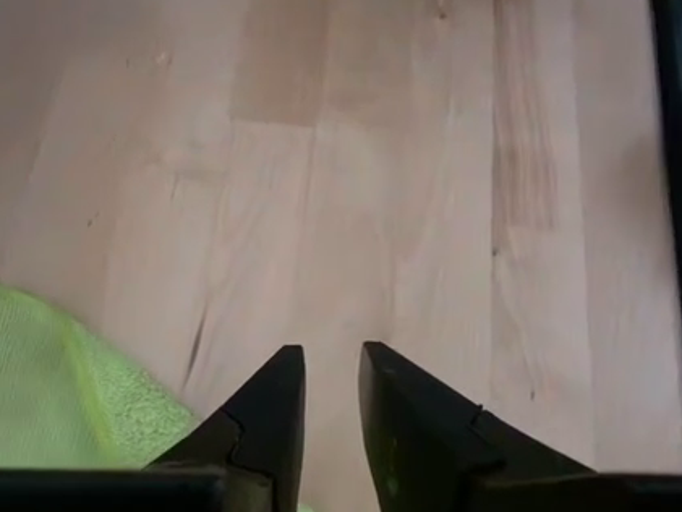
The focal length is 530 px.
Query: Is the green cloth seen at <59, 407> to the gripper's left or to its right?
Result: left
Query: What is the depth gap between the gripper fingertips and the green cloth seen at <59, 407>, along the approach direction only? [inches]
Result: 3.9
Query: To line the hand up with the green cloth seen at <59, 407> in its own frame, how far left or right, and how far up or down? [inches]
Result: left: 4.1 / down: 2.9
